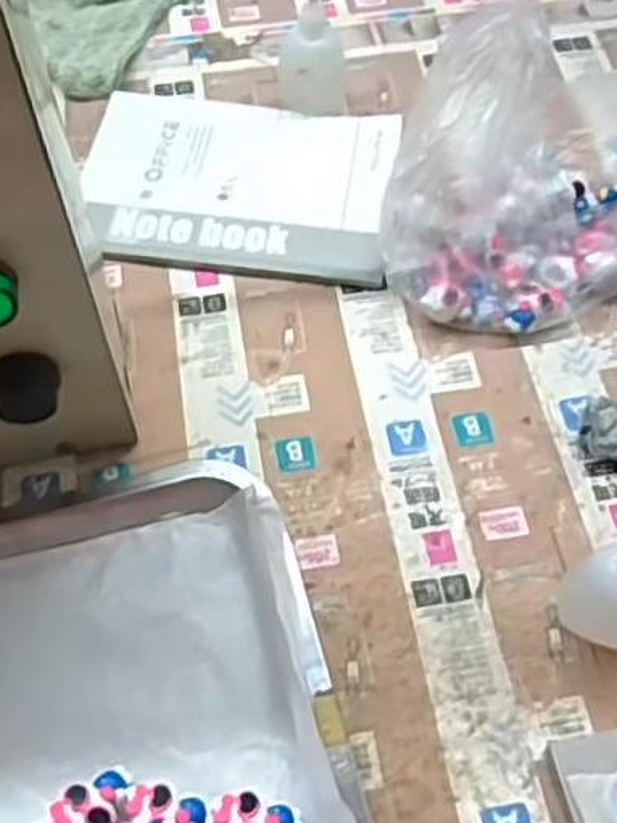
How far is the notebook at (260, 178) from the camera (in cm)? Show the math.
Edge pixels: (82, 170), (384, 201)
Physical size ≈ 19.3 cm
Size in pixels = sqrt((384 - 82)^2 + (201 - 170)^2) = 304 px
Focal length ≈ 900 px
Distance from the camera = focal length * physical size / size in pixels = 900 * 19.3 / 304 = 57.1 cm
